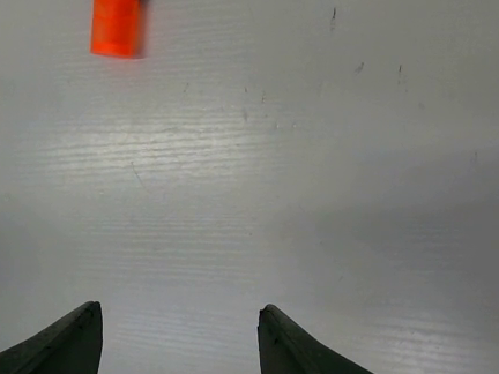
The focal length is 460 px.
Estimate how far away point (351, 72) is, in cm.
23.8
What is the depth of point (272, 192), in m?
0.266
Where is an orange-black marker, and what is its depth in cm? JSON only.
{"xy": [114, 24], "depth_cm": 25.4}
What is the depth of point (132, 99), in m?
0.278
